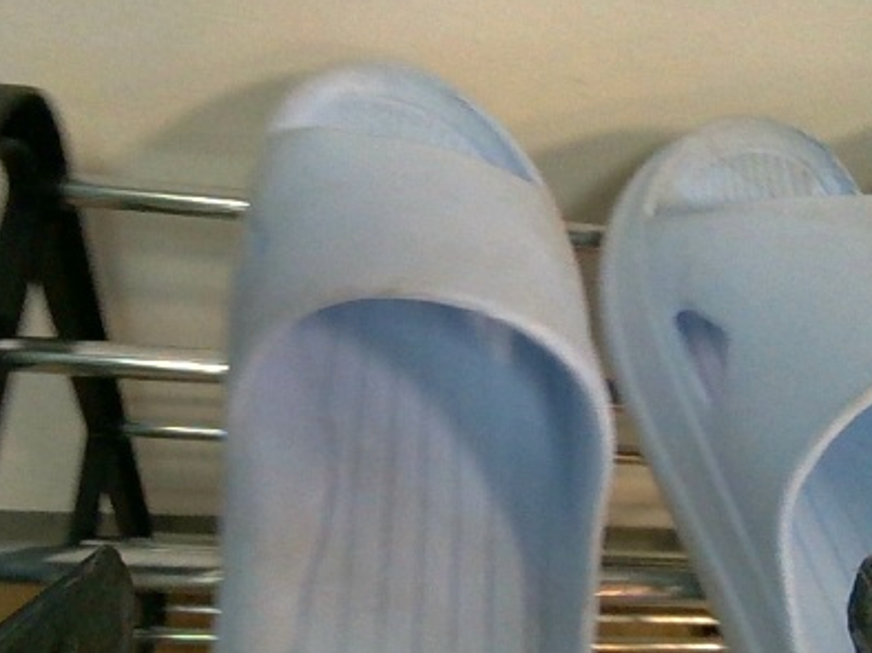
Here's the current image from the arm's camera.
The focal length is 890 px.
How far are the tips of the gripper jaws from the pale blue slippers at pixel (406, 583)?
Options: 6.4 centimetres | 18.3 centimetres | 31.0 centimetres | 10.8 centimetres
10.8 centimetres
